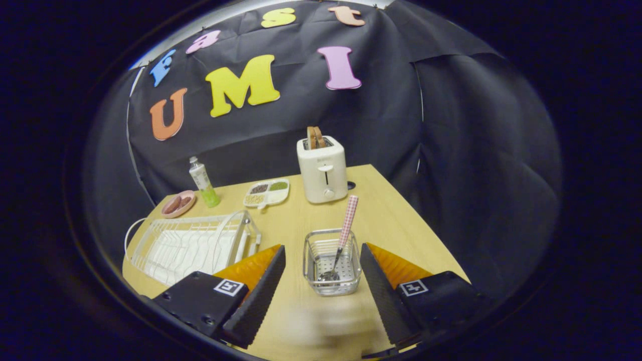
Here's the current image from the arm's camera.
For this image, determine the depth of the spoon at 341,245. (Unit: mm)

223 mm from the camera.

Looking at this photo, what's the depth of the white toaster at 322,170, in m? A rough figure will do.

0.40 m.

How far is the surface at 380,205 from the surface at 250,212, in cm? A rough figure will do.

Around 39 cm.

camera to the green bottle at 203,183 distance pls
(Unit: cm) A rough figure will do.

45 cm or so.

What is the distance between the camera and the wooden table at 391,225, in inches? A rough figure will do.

14 in or so.

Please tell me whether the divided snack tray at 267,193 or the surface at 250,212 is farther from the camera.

The divided snack tray at 267,193 is deeper.

